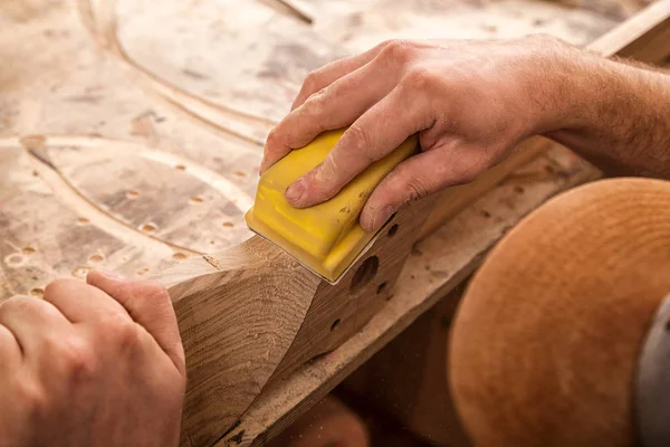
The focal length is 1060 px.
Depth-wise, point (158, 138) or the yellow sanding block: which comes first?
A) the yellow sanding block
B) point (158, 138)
A)
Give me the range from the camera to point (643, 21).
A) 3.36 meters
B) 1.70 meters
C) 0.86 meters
C)
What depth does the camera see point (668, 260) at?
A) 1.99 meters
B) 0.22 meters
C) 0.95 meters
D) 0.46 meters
D)
